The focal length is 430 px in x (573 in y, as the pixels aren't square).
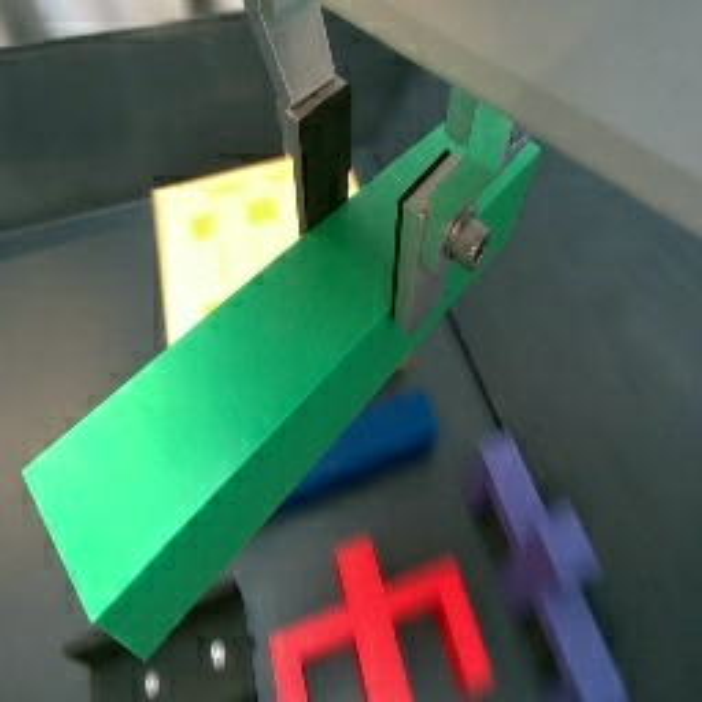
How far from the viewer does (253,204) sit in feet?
1.627

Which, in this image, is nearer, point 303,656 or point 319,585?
point 303,656

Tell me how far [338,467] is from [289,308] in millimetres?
265

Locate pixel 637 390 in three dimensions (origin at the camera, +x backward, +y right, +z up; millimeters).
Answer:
(-354, 246, -25)

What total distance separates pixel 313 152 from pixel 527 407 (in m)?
0.354

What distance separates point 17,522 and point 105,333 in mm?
163

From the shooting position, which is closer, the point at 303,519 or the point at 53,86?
the point at 303,519

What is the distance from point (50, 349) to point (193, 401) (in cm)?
44.9

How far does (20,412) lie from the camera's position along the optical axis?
428mm

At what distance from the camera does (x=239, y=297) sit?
0.127 m

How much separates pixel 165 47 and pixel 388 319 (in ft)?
1.587

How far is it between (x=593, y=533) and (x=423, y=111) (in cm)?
42.7

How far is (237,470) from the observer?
0.103 m

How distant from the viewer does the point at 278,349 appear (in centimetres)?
12.1

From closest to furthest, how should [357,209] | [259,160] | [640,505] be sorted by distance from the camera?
[357,209]
[640,505]
[259,160]

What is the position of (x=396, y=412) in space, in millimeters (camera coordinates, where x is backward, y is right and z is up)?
(-403, 50, -44)

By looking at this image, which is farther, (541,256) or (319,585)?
(541,256)

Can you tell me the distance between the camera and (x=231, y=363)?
0.385 ft

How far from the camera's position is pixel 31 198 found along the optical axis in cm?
52.5

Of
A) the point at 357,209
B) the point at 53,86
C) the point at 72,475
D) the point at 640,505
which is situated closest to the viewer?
the point at 72,475

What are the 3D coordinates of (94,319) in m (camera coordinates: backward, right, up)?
(-0.482, -0.282, 0.026)

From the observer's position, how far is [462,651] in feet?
1.062

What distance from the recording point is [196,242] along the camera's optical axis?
466 millimetres
